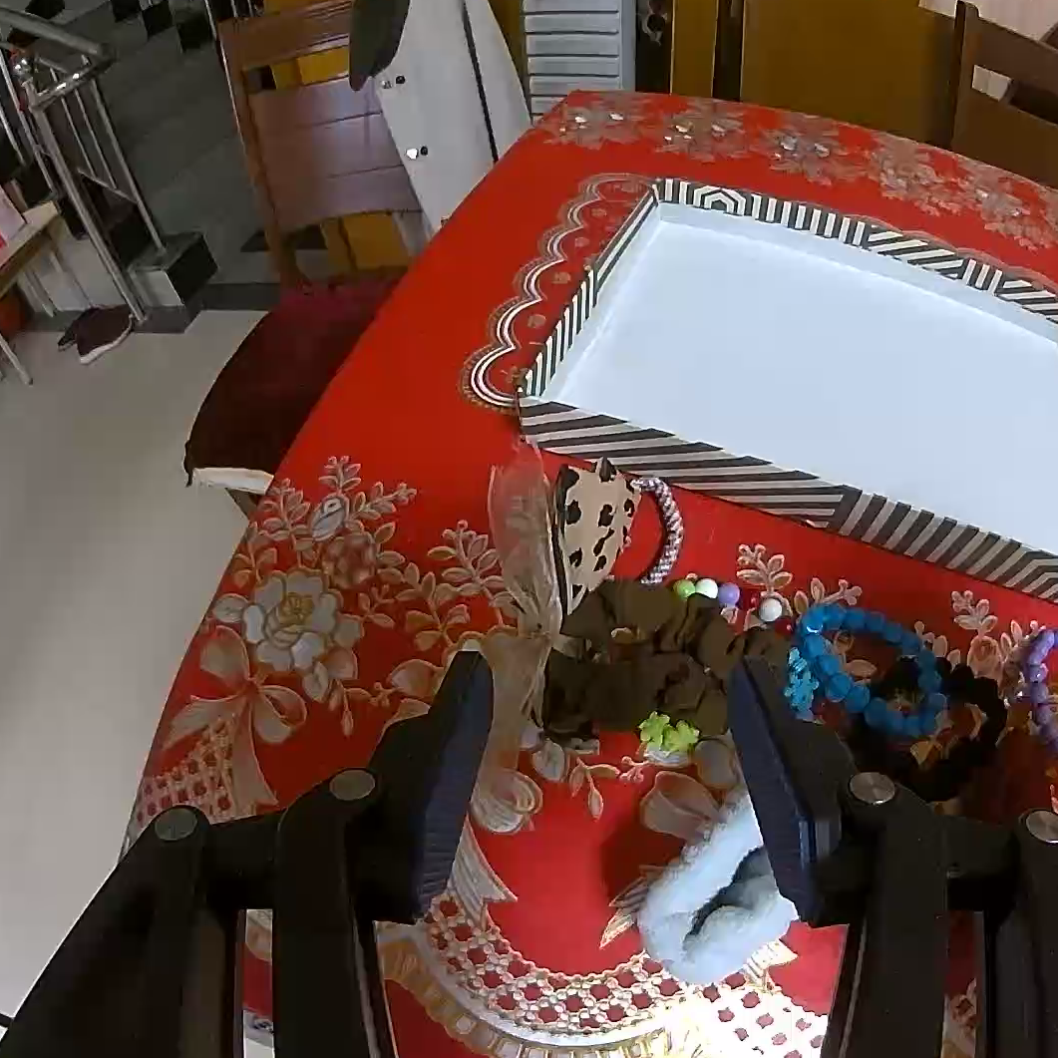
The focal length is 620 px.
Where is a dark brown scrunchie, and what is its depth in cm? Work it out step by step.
Position in the image: (626, 662)
Opposite edges: (547, 665), (786, 651)
Size in the image = sqrt((786 - 547)**2 + (665 - 651)**2) = 239 px
Physical size ~ 8.0 cm
Distance = focal length * physical size / size in the image = 620 * 8.0 / 239 = 20.8 cm
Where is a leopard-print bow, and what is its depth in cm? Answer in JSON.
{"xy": [591, 523], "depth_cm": 21.0}
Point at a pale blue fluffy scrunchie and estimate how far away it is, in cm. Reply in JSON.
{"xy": [696, 921], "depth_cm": 15.6}
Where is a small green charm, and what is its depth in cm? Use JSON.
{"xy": [668, 734], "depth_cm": 21.7}
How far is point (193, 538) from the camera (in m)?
1.138
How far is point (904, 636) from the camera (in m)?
0.229
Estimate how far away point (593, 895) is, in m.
0.189
